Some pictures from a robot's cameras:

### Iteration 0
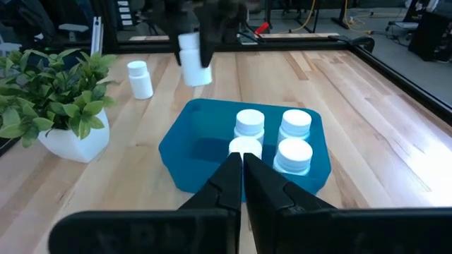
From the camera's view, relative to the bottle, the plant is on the left.
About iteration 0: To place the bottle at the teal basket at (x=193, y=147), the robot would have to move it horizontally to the left in the image.

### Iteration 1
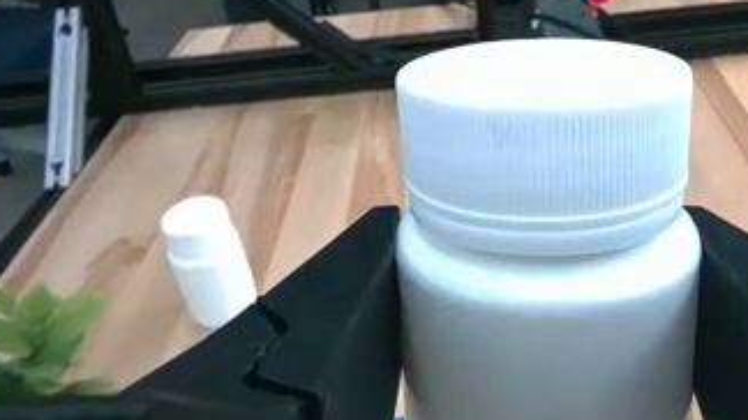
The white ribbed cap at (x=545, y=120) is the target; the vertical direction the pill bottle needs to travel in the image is up.
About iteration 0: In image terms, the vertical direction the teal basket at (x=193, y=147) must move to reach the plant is up.
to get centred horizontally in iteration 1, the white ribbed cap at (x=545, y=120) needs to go left.
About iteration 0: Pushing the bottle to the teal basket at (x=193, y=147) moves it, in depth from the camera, farther
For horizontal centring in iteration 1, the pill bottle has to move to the left.
